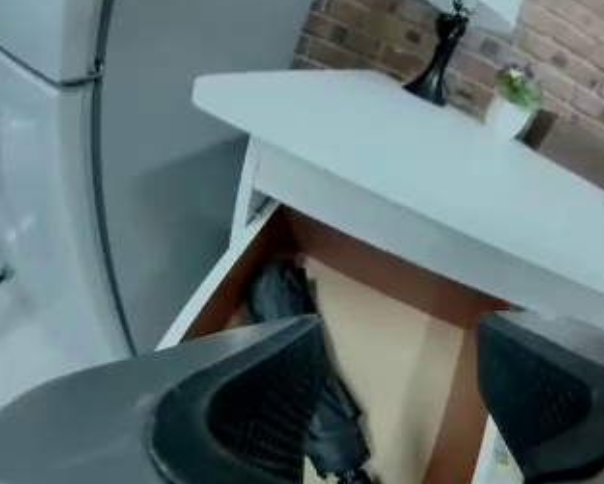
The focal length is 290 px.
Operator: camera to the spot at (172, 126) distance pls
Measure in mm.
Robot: About 421 mm.
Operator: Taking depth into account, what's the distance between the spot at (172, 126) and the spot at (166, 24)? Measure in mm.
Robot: They're about 151 mm apart.
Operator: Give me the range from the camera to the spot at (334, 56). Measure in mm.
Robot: 634 mm, roughly.
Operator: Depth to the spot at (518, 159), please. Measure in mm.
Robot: 335 mm, roughly.
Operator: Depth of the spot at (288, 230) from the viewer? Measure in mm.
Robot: Maybe 372 mm.
